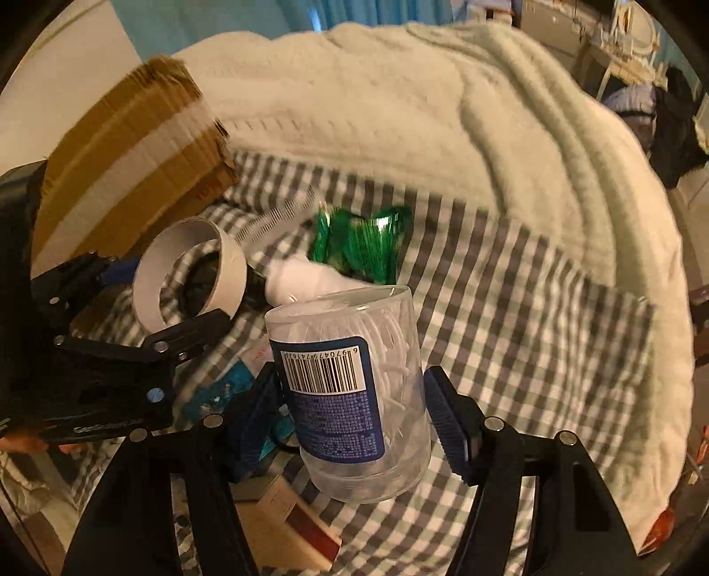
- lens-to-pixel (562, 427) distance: 14.8 cm
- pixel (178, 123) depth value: 14.7 cm
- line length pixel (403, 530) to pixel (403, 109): 38.2 cm
